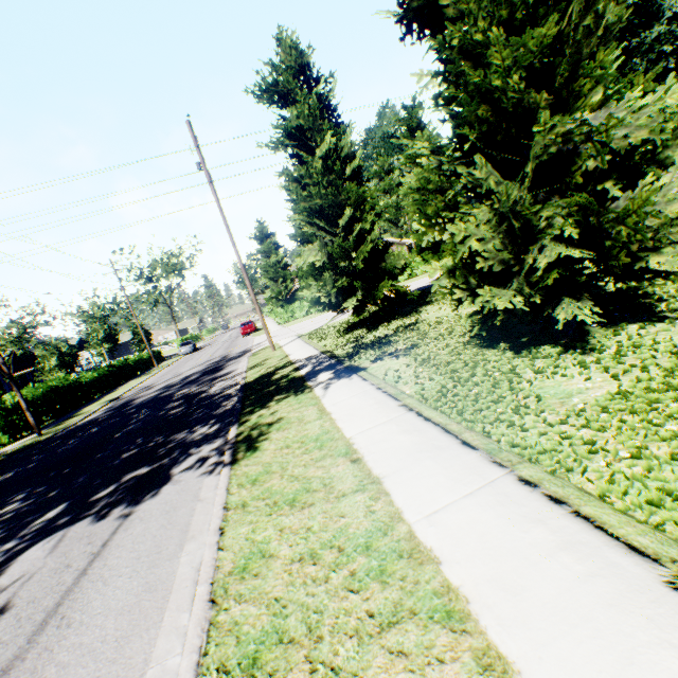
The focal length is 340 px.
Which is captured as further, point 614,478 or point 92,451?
point 92,451

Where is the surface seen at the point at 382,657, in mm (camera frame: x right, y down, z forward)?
(282, 2041, 2174)

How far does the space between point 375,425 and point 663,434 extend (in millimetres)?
3395

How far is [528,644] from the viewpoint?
199 centimetres

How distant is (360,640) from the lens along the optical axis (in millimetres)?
2320

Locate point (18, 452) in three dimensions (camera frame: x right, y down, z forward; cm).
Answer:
(-1354, 481, 1433)

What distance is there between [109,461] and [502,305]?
9.92m

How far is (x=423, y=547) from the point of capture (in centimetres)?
289

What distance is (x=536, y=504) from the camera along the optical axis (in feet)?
9.62

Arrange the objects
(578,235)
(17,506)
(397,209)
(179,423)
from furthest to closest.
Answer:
(397,209) > (179,423) > (17,506) > (578,235)

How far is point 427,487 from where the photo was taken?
3607mm

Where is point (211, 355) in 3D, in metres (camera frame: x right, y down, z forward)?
(-11.27, 1.45, 29.92)

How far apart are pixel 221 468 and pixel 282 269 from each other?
3637 cm

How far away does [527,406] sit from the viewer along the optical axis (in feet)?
15.1

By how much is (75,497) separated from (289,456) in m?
5.21

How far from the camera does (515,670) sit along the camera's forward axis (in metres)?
1.90

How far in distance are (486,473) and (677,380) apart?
2681mm

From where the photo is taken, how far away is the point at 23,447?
14859 millimetres

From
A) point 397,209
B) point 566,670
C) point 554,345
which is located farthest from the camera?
point 397,209

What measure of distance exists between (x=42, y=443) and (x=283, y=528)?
16707 millimetres

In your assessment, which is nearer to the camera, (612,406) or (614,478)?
(614,478)

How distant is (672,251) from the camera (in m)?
4.88
